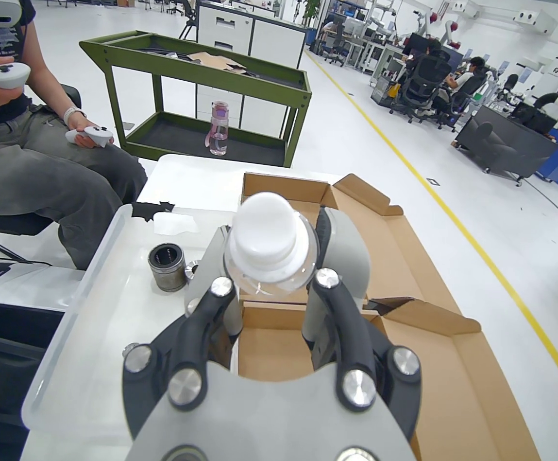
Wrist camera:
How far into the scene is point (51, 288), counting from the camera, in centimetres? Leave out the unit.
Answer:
57.2
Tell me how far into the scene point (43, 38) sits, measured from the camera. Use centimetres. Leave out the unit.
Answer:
272.3
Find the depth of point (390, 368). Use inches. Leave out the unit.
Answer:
2.6
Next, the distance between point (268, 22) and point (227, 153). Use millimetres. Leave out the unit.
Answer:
1038
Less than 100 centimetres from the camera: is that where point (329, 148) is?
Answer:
No
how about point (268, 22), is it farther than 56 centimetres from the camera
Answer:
Yes
